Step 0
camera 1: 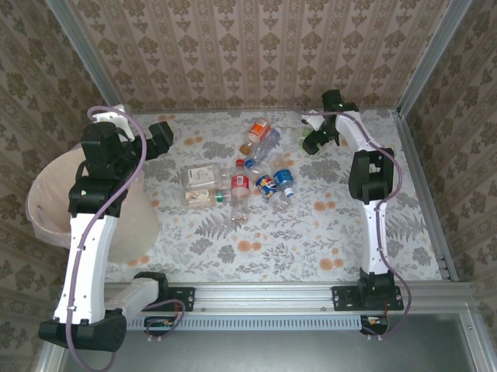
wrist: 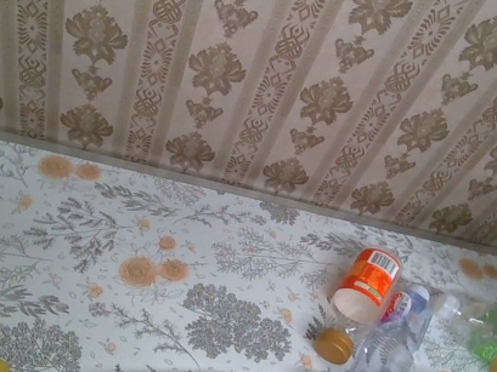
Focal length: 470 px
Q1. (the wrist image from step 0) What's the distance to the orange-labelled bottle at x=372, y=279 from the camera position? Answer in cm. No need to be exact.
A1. The camera is 56 centimetres from the orange-labelled bottle at x=372, y=279.

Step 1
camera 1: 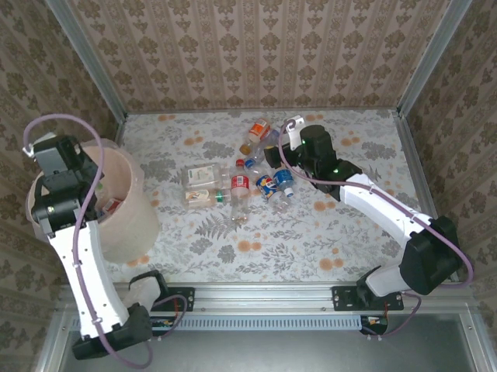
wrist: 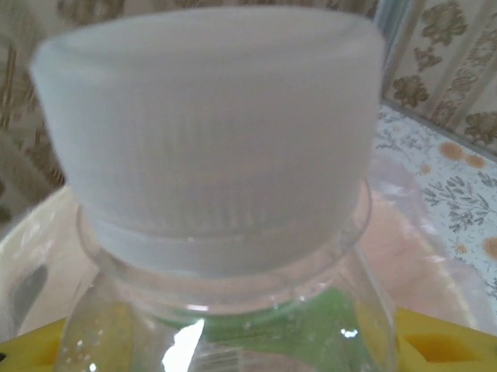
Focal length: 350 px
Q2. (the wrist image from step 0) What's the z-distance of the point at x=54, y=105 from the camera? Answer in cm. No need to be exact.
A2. 61 centimetres.

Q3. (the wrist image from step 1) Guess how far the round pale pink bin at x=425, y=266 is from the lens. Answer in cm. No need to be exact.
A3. The camera is 19 centimetres from the round pale pink bin at x=425, y=266.

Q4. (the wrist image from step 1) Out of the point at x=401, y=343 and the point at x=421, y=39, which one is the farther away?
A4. Farther: the point at x=421, y=39

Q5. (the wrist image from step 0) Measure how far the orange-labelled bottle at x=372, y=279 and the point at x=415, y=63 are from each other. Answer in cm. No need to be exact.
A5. ~26 centimetres

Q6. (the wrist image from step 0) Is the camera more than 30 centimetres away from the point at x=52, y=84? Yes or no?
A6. Yes.

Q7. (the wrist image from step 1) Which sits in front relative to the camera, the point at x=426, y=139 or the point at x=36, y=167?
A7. It looks like the point at x=36, y=167 is nearer.

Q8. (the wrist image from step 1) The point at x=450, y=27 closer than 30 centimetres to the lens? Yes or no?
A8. No.

